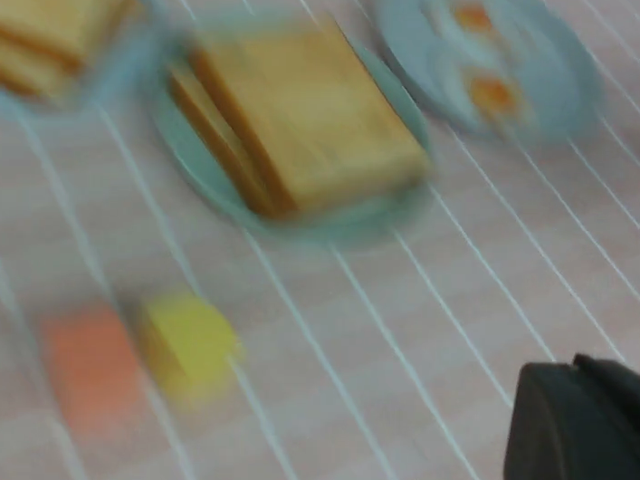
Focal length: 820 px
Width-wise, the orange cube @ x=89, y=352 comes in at 38 millimetres.
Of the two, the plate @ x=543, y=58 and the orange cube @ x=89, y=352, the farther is the plate.
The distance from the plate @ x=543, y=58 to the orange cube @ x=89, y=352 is 493 millimetres.
